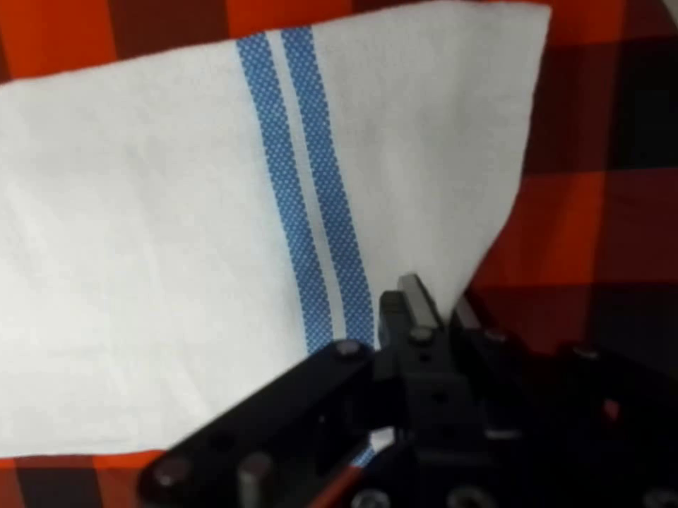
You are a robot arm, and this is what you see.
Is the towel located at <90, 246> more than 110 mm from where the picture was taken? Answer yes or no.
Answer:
yes
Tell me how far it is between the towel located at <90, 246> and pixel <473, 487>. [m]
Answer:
approx 0.168 m
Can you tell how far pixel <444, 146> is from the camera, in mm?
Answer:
I'd estimate 169 mm.
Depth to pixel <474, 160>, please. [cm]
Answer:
I'd say 17.1 cm.
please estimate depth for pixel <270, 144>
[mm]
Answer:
Its depth is about 176 mm.
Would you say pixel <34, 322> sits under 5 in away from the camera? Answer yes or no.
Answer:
no
